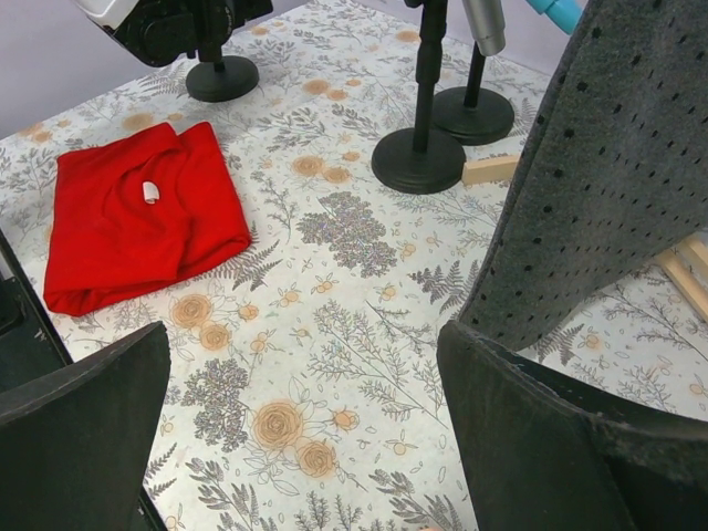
Query: does the tool need to go right to center on the silver-grey microphone
Result: yes
Query: Is the gripper going to be short of the silver-grey microphone even after moving 700 millimeters in the direction it points?
Result: no
